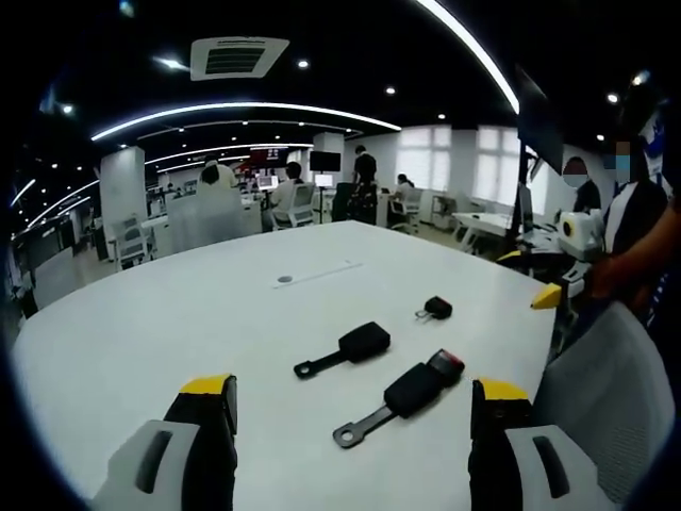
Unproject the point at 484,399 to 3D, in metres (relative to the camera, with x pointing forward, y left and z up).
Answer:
(0.072, -0.056, -0.053)

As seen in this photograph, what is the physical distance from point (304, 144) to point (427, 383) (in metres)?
6.603

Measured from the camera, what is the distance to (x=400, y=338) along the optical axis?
15.29 inches

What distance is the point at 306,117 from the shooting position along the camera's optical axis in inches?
170.54

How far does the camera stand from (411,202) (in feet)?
12.420

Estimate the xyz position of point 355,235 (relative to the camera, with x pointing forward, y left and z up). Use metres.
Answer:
(1.033, -0.016, 0.175)

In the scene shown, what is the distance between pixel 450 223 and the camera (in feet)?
12.544

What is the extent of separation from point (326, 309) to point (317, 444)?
294 mm

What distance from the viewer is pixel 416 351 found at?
0.353m

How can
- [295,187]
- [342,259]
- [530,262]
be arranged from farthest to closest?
[295,187], [342,259], [530,262]

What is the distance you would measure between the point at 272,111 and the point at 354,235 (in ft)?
15.576

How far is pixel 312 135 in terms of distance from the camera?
5590 mm

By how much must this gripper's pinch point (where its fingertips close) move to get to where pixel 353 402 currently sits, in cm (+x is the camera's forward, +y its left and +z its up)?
(14.8, 0.2, -11.2)

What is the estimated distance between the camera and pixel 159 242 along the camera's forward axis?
1091 mm

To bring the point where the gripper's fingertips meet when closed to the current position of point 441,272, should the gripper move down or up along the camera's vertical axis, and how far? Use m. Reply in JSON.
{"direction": "up", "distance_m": 0.064}

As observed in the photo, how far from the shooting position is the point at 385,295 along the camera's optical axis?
0.530 m

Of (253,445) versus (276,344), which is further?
(276,344)

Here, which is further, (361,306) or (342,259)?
(342,259)

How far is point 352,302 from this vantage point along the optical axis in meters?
0.497

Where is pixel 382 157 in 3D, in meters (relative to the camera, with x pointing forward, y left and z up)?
(4.877, -0.721, 2.802)

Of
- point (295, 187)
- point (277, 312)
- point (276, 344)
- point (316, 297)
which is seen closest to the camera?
point (276, 344)

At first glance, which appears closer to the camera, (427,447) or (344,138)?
(427,447)

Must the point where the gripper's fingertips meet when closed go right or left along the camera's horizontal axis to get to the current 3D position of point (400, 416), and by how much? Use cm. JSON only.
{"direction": "right", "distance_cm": 5.8}

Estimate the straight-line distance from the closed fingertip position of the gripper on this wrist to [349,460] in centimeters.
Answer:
16.2

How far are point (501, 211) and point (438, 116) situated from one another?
90.44 inches

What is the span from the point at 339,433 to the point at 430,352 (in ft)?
0.674

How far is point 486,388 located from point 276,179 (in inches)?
148.66
